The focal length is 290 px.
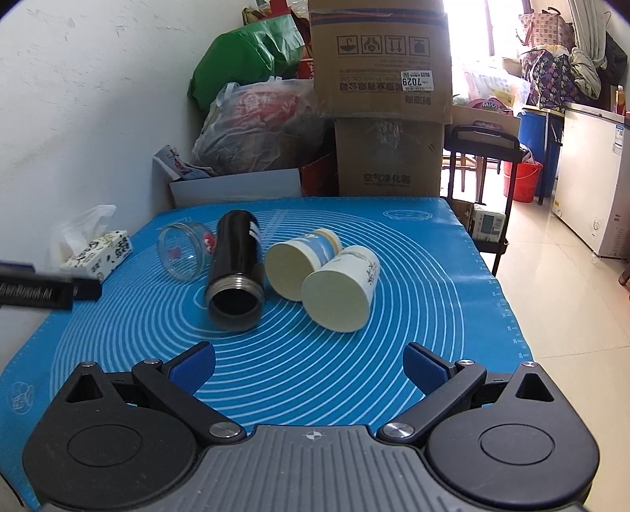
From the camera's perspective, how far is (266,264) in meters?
0.331

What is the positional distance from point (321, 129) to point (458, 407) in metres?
0.742

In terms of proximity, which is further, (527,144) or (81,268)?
(527,144)

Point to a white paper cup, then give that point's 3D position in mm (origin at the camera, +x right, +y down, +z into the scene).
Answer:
(341,290), at (23, 12, 265)

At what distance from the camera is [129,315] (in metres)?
0.339

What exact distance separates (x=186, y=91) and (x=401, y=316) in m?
0.879

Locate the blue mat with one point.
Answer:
[433, 276]

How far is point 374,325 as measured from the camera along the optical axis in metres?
0.292

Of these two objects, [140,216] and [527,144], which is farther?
[527,144]

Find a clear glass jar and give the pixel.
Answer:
(181, 256)

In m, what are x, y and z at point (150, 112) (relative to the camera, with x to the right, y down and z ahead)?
(-0.425, -0.422, 0.583)

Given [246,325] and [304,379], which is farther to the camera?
[246,325]

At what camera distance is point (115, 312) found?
0.345 m

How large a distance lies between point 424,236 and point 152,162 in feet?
2.183

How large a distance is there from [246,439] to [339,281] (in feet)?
0.697

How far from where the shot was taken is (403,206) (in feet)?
1.800

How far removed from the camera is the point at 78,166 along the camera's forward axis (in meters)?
0.405

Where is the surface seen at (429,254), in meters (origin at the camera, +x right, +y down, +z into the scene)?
(0.162, -0.031, 0.395)

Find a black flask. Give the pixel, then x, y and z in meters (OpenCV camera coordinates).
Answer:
(236,272), at (-0.078, -0.004, 0.284)

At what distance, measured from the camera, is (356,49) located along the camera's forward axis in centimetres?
41.2

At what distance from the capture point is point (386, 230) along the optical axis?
18.35 inches
